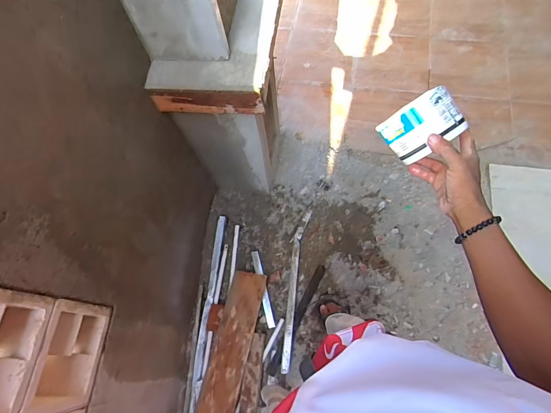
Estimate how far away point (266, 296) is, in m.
1.36
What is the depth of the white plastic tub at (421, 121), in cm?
50.6
